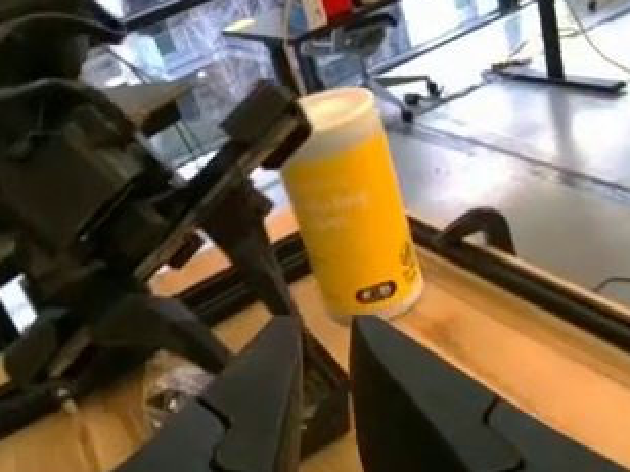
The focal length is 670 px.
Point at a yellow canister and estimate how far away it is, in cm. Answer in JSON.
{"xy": [342, 182], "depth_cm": 59.0}
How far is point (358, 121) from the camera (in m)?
0.58
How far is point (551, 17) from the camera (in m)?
3.11
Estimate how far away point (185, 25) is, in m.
3.64
